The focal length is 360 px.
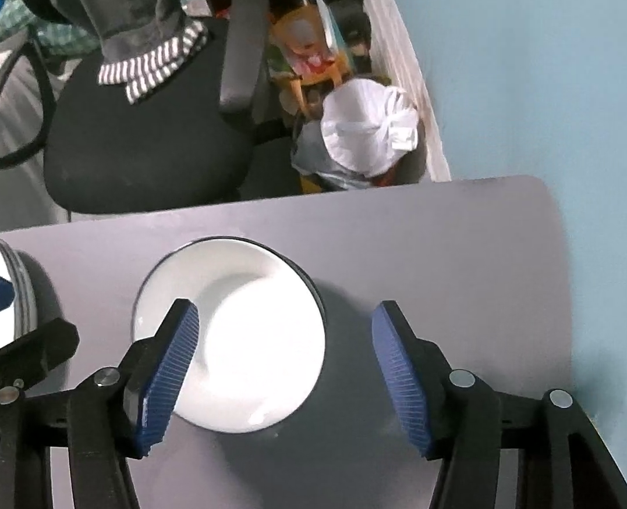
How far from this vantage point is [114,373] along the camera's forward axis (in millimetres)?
76

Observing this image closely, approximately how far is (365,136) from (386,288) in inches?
17.57

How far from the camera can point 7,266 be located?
0.253 metres

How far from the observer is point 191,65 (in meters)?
0.561

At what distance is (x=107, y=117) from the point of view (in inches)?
22.22

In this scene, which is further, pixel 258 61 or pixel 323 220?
pixel 258 61

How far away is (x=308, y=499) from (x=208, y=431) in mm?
107

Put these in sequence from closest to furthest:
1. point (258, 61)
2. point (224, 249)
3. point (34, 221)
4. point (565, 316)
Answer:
point (224, 249) → point (565, 316) → point (258, 61) → point (34, 221)

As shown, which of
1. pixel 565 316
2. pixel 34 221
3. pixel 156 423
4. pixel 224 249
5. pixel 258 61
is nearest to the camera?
pixel 156 423

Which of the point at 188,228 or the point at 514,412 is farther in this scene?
the point at 188,228

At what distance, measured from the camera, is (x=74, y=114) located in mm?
571

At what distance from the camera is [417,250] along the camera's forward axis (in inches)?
11.00

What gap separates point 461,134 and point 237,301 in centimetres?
42.8

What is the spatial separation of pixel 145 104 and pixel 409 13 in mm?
532

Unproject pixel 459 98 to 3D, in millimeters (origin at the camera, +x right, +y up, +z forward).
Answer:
(215, 219, 452)

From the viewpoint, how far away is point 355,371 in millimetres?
272

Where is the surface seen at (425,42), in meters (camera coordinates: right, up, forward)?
(0.203, 0.362, 0.523)

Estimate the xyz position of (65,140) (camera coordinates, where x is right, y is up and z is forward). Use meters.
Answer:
(-0.494, 0.218, 0.564)

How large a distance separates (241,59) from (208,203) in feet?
0.871

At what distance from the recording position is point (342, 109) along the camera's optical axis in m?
0.661

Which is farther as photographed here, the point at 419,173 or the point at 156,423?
the point at 419,173

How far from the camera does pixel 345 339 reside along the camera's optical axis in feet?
0.904

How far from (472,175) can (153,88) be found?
56.6 cm
